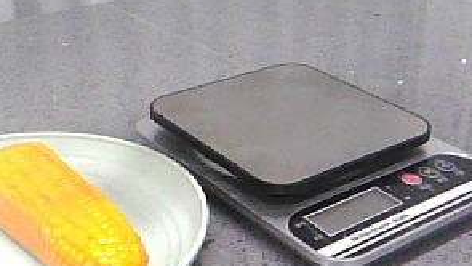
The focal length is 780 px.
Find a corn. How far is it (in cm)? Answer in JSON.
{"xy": [53, 212], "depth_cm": 38.8}
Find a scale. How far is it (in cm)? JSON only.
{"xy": [330, 167], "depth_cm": 43.5}
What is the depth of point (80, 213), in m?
0.384
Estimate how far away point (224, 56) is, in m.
0.691
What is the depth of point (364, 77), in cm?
64.4
